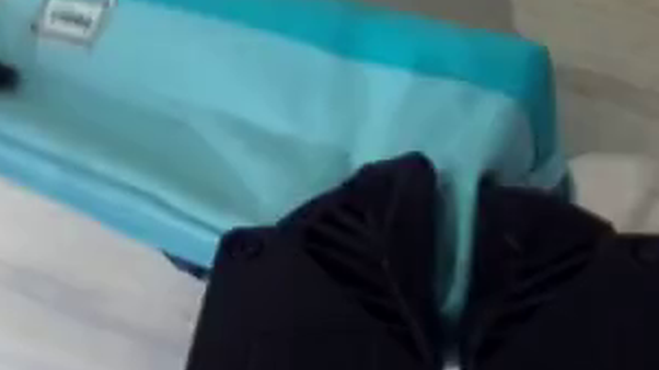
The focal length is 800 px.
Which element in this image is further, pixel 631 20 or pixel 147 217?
pixel 631 20

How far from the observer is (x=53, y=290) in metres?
0.441

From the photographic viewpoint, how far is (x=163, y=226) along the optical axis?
0.230 metres

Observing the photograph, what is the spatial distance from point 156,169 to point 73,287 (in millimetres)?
222

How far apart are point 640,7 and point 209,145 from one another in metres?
0.163

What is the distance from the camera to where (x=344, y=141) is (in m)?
0.228

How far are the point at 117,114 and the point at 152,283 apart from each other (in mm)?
182

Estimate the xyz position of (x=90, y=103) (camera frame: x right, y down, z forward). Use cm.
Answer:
(-7.2, -2.5, 25.7)

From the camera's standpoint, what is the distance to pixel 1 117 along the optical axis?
0.257 m

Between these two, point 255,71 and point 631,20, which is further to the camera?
point 631,20

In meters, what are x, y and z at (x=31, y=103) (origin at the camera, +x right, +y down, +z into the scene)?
(-0.091, -0.026, 0.263)

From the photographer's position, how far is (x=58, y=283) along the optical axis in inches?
17.22

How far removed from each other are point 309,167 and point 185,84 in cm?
5.2

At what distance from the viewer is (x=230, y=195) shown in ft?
0.749

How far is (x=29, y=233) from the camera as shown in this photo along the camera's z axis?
42.7cm

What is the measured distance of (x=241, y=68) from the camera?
24.7 cm

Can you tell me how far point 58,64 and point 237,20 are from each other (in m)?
0.062

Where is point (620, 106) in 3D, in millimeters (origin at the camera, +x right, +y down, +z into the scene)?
(113, -30, 299)

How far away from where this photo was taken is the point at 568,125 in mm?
309

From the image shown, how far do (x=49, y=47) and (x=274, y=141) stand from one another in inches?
3.76
